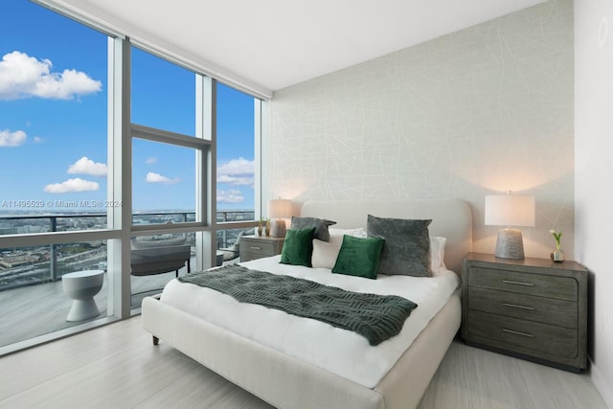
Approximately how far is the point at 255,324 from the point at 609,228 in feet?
7.06

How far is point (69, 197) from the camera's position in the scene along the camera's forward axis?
2.59 meters

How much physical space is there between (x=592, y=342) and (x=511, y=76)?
7.33 feet

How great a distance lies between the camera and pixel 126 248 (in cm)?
291

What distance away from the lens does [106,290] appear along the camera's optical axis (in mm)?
2898

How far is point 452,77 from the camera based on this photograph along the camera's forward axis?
2.96 metres

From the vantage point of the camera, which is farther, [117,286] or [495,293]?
[117,286]

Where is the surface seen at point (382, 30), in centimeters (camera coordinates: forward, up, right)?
(292, 177, 77)

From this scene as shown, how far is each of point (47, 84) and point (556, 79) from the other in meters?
4.37

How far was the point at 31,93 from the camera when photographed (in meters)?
2.38

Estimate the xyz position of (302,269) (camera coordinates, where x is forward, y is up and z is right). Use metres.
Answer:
(2.66, -0.60, -0.04)

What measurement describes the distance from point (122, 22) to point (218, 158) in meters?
1.71

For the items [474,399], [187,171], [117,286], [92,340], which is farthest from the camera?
[187,171]

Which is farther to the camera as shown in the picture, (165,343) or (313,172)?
(313,172)

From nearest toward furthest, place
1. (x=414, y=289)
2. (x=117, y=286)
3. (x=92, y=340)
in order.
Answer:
(x=414, y=289) → (x=92, y=340) → (x=117, y=286)

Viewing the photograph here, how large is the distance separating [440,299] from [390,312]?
70cm

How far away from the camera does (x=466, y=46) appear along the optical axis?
113 inches

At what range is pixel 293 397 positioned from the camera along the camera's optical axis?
1368mm

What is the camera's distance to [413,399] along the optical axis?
1383 mm

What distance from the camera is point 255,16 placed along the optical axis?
272 cm

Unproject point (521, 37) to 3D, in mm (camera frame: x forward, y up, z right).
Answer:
(2613, 1512, 1951)

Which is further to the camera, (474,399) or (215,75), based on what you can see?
(215,75)

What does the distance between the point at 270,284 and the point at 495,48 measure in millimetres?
2982
